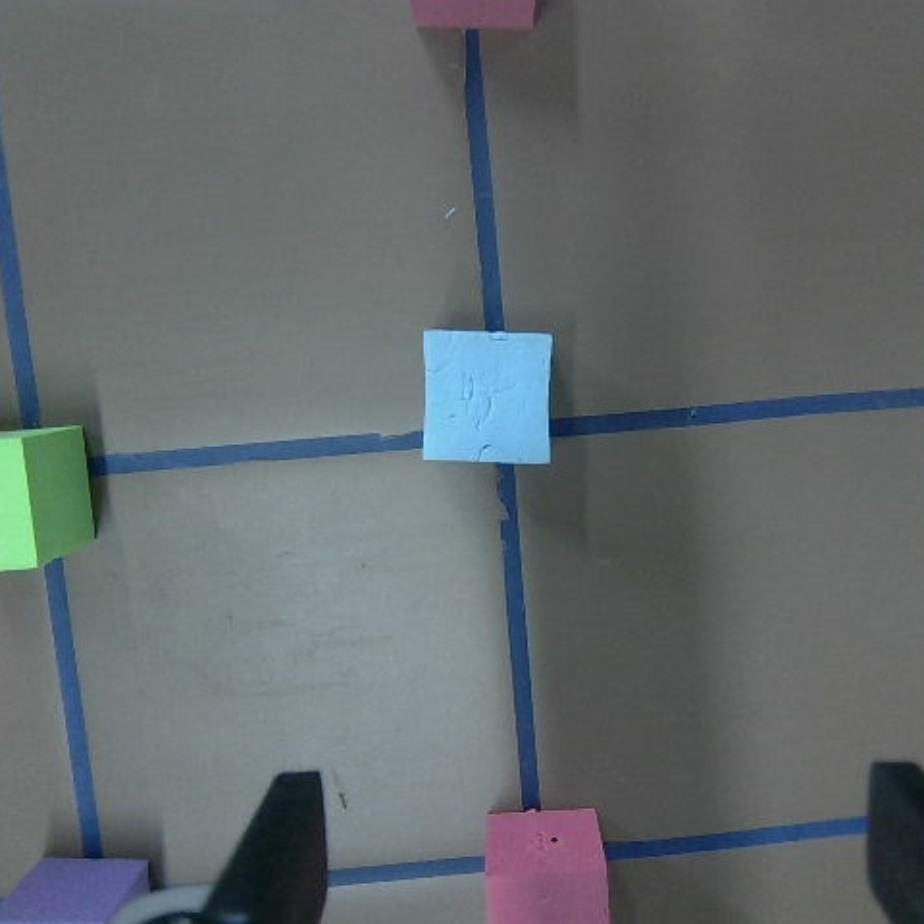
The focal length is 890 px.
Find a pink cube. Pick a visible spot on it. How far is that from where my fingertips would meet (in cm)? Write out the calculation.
Where the fingertips would meet: at (590, 785), depth ≈ 16.0 cm
Pink cube: at (543, 855), depth ≈ 45.5 cm
Ahead = object depth − fingertip depth = 45.5 − 16.0 = 29.5 cm
Right of the fingertips ≈ -0.1 cm
Down from the fingertips ≈ 14.1 cm
Distance = √(ahead² + right² + down²) = √(29.5² + (-0.1)² + 14.1²) = 32.7 cm
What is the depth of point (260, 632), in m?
0.479
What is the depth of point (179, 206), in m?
0.453
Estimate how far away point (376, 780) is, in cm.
49.1
